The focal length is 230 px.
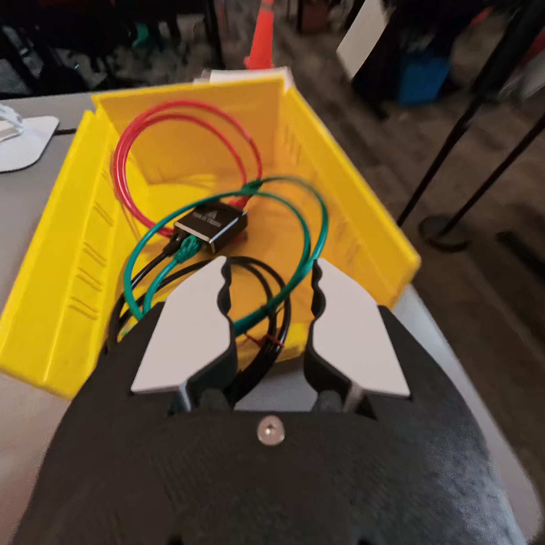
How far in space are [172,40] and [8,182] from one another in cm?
364.4

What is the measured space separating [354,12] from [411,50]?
2181mm

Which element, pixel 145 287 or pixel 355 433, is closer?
pixel 355 433

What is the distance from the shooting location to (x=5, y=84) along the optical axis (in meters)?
1.846

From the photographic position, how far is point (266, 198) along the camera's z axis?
303 millimetres

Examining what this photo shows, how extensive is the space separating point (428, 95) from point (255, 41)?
1713 millimetres

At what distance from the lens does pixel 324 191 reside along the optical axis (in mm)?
211

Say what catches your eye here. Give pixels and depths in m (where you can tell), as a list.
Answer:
- black cord (141,277)
- yellow bin (59,250): 0.148 m
- green cord (308,239)
- red cord (187,104)
- small black switch (212,225): 0.222 m
- orange cone (261,35): 2.200 m

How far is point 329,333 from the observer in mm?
80

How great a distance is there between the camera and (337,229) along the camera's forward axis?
0.200 m

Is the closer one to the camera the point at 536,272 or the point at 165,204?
the point at 165,204

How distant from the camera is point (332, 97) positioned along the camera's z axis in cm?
213.4

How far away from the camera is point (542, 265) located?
1059 mm

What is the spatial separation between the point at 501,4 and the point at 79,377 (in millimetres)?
2725

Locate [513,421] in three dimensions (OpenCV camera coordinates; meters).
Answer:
(0.821, 0.509, 0.778)

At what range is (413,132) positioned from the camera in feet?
5.848

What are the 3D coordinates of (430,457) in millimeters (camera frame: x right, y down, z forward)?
(34, 40, 50)

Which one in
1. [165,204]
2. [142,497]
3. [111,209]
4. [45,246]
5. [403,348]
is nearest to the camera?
[142,497]
